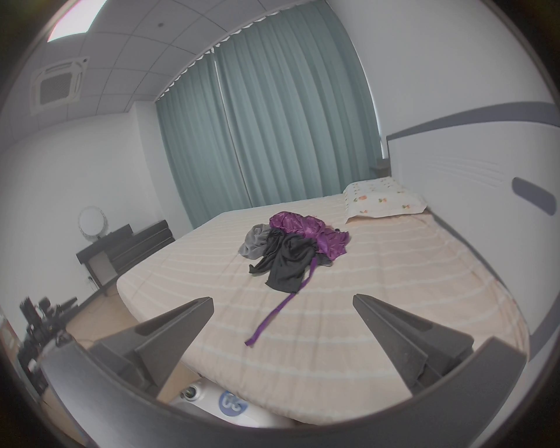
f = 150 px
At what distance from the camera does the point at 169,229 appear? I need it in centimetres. Around 244.2 centimetres.
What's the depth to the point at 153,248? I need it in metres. The depth is 2.127 metres.
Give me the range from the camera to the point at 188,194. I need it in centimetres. 252.2 centimetres.
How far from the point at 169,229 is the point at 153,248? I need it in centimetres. Looks like 46.5 centimetres.
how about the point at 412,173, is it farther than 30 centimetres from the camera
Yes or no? yes
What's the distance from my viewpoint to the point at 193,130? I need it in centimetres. It's 193.1 centimetres away.
